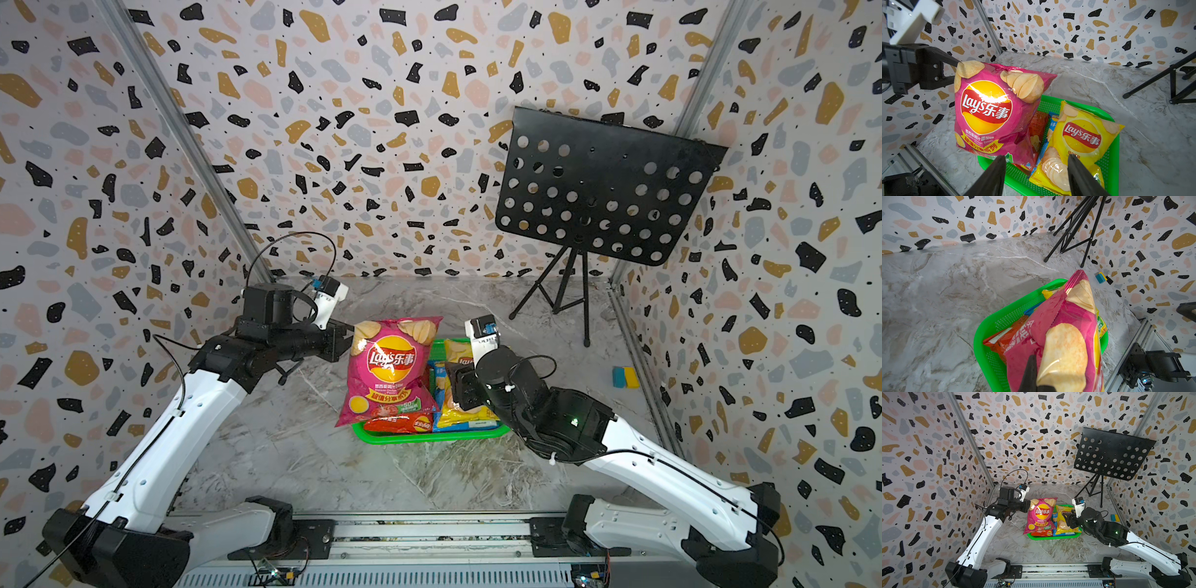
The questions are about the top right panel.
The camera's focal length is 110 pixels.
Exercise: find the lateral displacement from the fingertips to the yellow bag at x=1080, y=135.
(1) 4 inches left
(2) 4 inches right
2
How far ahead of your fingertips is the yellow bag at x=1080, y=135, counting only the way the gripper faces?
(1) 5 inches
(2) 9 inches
1
